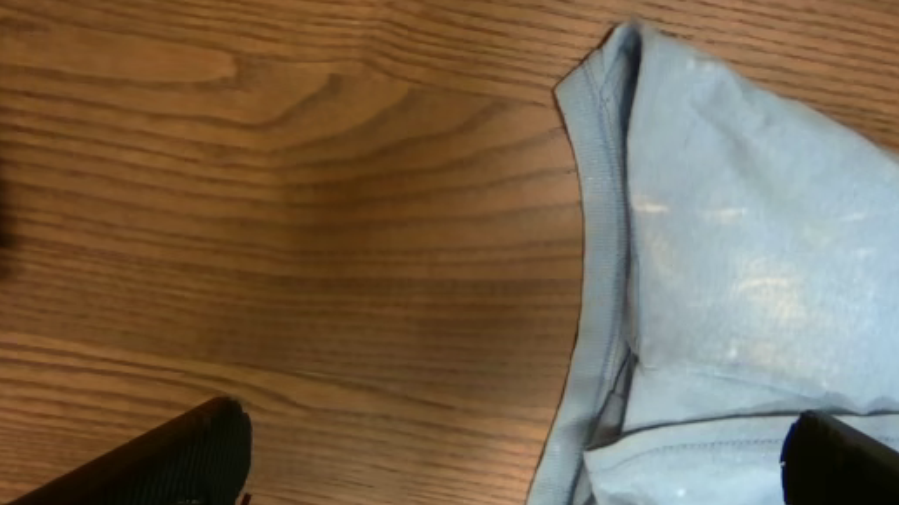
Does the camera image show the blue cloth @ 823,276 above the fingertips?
Yes.
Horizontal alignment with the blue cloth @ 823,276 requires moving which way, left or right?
Right!
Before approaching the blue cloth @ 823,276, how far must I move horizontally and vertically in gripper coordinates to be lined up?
Move 11.6 centimetres to the right and 3.8 centimetres down.
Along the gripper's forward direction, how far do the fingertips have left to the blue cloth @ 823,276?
Estimated 11.6 centimetres.
